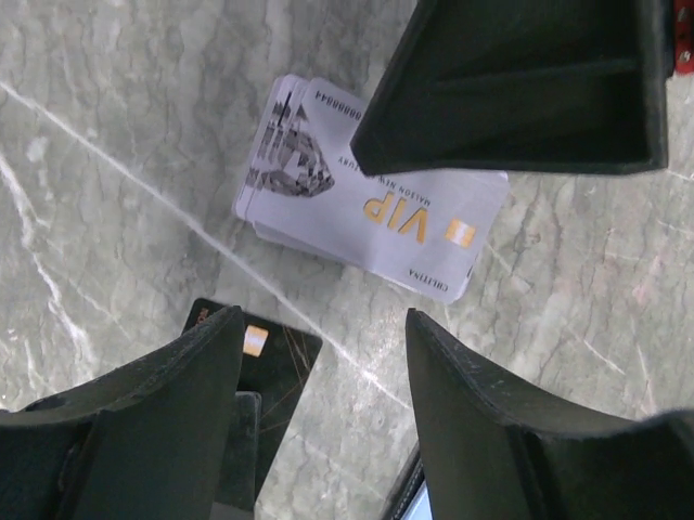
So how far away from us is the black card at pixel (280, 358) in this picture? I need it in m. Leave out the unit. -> 0.189
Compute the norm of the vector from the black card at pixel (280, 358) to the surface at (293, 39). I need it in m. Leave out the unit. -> 0.121
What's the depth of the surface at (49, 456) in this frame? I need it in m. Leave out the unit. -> 0.051
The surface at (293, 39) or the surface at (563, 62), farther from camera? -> surface at (293, 39)
